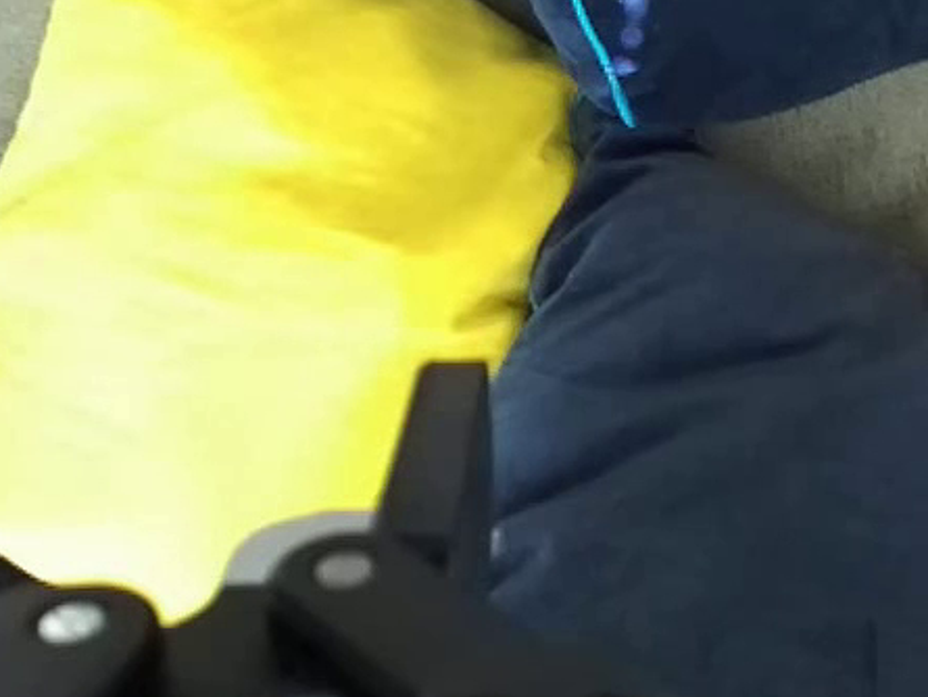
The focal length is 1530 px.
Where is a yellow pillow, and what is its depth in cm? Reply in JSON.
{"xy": [282, 182], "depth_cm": 73.6}
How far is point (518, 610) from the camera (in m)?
0.652
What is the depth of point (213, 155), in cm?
74.0
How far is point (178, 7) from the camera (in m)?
0.746
